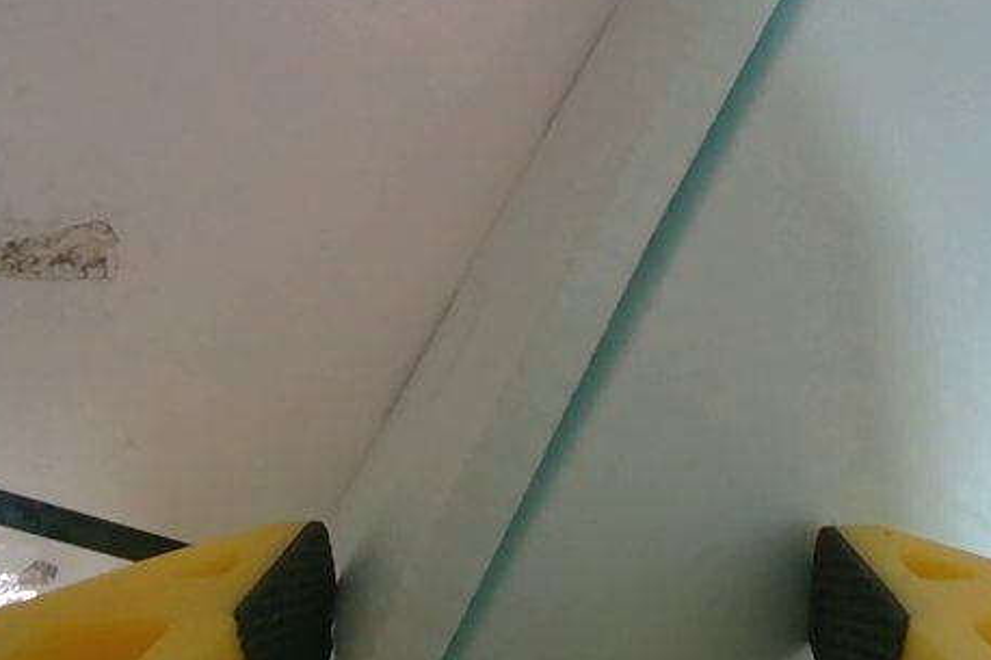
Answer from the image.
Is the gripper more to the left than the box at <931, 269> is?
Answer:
yes
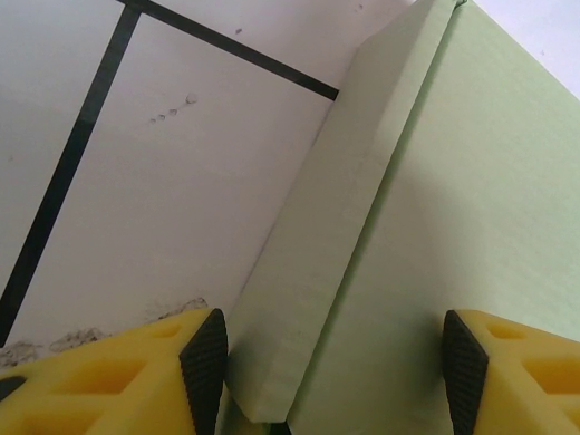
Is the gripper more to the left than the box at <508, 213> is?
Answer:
yes
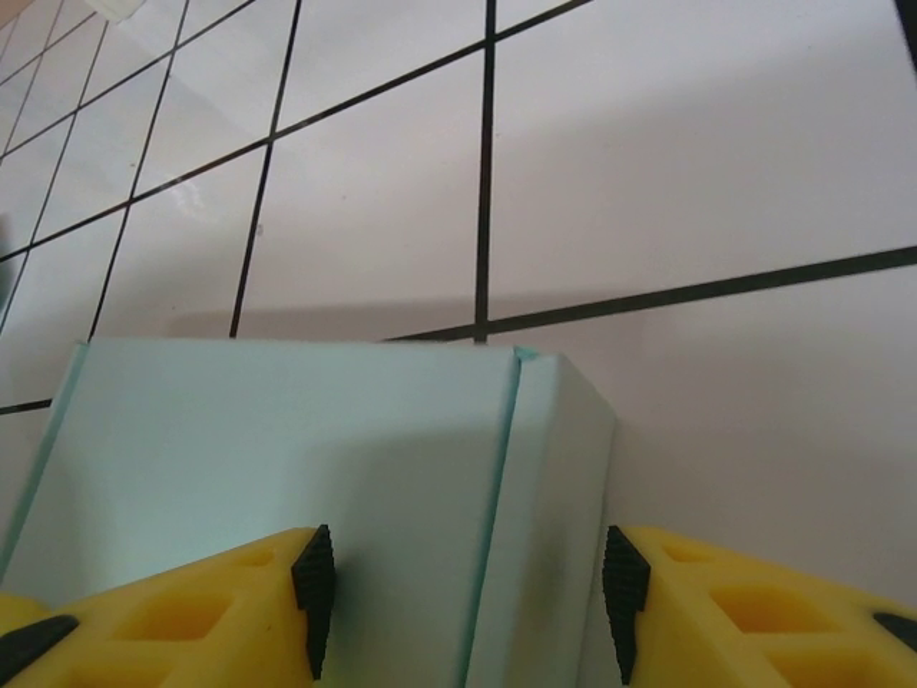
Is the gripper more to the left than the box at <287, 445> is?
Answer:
no
